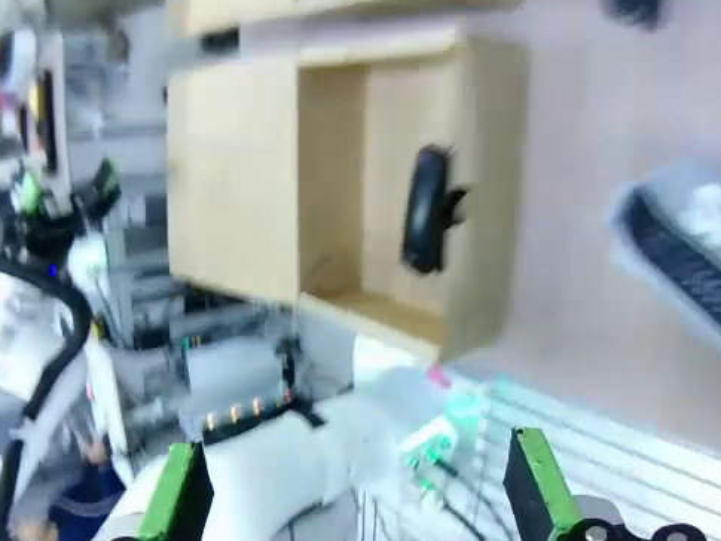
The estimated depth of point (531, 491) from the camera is 0.11 metres.
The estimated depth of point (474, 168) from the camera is 0.37 metres.
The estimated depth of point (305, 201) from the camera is 0.51 metres.
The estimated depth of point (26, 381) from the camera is 0.59 metres.
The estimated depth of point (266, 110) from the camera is 0.50 metres.
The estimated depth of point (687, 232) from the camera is 0.28 metres.
